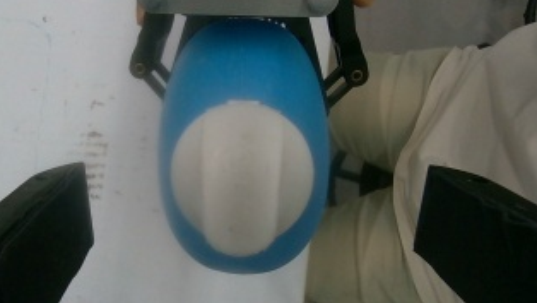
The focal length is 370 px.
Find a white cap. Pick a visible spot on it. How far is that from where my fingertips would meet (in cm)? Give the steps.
Where the fingertips would meet: at (247, 179), depth ≈ 11.4 cm
White cap: at (241, 166), depth ≈ 8.7 cm
Ahead = object depth - fingertip depth = 8.7 - 11.4 = -2.7 cm
Right of the fingertips ≈ -0.3 cm
Down from the fingertips ≈ -0.5 cm
Total distance = √(ahead² + right² + down²) = √((-2.7)² + (-0.3)² + (-0.5)²) = 2.8 cm
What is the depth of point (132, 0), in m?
0.402
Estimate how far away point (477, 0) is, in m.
1.005
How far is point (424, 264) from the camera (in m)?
0.455
